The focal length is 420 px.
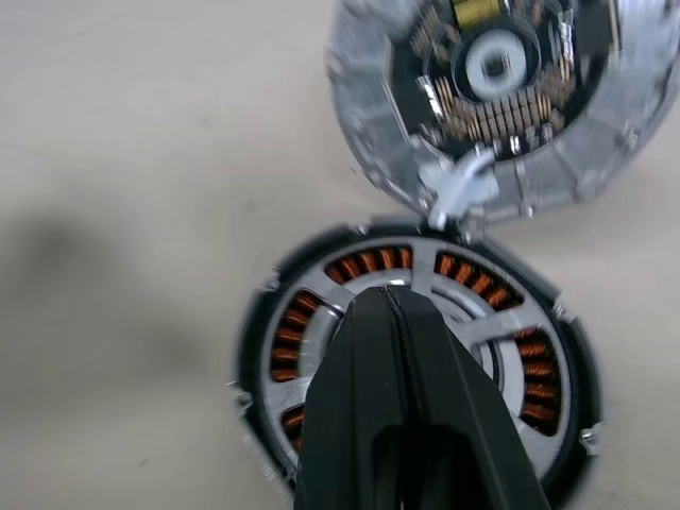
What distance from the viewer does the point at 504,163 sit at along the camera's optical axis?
127mm

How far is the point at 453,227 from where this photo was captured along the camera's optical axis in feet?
0.438

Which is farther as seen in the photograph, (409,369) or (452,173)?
(452,173)

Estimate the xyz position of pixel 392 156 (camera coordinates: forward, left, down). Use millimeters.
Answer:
(130, -18, -31)

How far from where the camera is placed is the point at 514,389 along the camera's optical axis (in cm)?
11.2

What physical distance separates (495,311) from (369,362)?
0.068 m

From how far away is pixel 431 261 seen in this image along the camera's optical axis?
5.11 inches

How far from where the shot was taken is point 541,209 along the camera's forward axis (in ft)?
0.427

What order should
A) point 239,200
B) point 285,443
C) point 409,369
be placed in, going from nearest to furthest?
1. point 409,369
2. point 285,443
3. point 239,200

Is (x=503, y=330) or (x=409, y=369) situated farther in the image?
(x=503, y=330)

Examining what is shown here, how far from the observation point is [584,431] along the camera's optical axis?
104 mm

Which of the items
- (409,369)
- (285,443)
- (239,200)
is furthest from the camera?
(239,200)

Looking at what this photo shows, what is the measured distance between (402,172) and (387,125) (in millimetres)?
15

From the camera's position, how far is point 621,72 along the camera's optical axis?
0.367ft

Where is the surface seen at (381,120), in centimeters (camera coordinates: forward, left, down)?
(12.6, -1.4, -4.1)

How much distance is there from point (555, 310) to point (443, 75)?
2.95 inches

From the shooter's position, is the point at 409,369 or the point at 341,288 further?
the point at 341,288

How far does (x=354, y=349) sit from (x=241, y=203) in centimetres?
12.0

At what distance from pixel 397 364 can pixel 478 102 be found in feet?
0.297

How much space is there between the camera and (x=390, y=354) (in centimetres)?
6.9

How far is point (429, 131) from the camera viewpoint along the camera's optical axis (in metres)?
0.127

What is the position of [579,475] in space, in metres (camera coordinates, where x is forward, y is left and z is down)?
(0.101, -0.060, 0.054)
